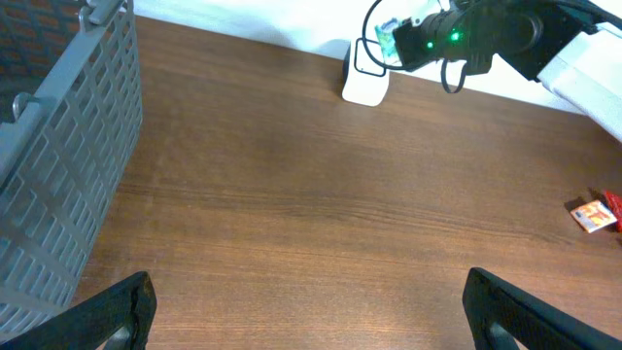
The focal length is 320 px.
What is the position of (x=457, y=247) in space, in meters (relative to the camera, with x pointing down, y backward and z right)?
(0.130, -0.570, 0.263)

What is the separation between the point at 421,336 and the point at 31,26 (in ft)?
2.341

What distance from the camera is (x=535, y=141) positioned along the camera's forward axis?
79.5 cm

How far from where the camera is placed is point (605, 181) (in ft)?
2.582

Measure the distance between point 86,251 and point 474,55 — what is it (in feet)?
1.683

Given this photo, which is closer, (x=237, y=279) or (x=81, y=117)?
(x=81, y=117)

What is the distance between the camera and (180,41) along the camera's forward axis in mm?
651

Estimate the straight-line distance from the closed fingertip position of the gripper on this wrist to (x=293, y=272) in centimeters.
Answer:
39.3

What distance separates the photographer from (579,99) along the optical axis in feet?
0.914

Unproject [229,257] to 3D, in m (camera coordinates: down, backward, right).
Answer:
(0.119, -0.459, -0.120)

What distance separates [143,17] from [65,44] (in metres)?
0.247

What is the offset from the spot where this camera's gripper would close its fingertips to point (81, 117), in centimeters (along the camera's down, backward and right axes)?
(-8.6, -18.5, -20.6)

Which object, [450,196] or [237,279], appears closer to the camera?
[237,279]

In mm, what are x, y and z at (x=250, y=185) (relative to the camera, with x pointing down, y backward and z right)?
(16, -527, -103)

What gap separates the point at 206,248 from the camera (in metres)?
0.457

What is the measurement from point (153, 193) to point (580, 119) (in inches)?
44.43

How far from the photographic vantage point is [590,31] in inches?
10.37

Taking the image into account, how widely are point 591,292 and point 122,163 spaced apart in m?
0.851

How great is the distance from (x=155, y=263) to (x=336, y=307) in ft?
0.860

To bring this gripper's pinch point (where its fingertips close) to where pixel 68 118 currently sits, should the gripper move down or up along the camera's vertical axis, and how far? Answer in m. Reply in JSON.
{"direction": "up", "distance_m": 0.082}

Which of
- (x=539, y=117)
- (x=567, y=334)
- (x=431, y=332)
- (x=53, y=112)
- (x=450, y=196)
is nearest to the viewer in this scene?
(x=567, y=334)

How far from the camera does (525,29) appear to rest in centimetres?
28.5

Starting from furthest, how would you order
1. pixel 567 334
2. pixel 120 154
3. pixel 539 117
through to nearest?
pixel 539 117
pixel 120 154
pixel 567 334

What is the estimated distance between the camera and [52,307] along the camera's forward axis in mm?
329

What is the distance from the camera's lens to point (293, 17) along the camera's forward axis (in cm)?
67.3

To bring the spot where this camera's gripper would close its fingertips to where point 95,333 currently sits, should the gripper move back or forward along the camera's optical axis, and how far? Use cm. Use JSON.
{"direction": "back", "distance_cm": 2.5}
